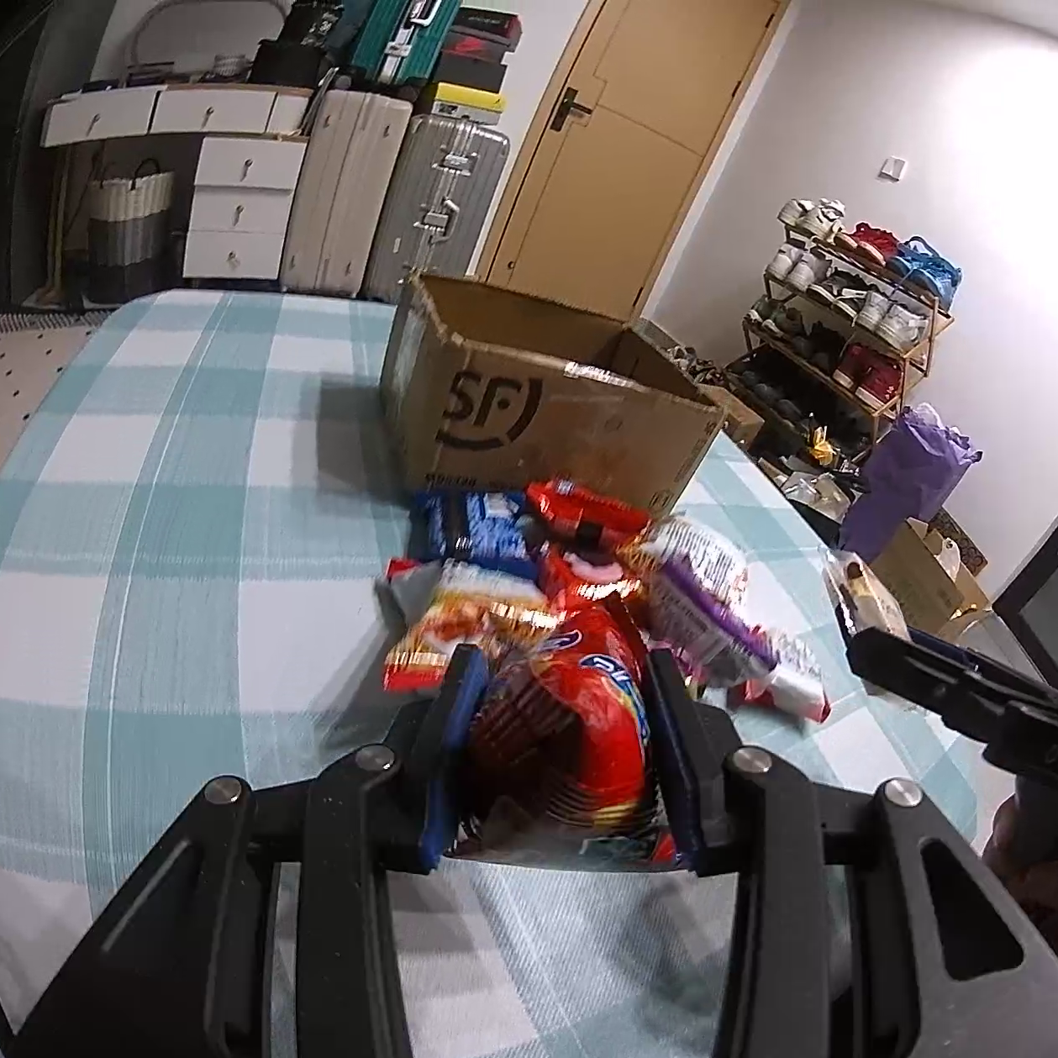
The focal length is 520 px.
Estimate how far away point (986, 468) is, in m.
1.300
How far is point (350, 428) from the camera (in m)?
0.345
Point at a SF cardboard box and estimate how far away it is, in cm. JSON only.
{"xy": [504, 388], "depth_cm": 27.1}
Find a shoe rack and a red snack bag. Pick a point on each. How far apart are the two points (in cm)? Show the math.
Shoe rack: pixel (915, 362), depth: about 137.5 cm
Red snack bag: pixel (598, 521), depth: about 28.2 cm
Difference across the image: about 127.5 cm
Depth difference = 137.5 - 28.2 = 109.3 cm
Distance = sqrt(difference across the image^2 + depth difference^2) = sqrt(127.5^2 + 109.3^2) = 167.9 cm
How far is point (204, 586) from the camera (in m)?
0.206
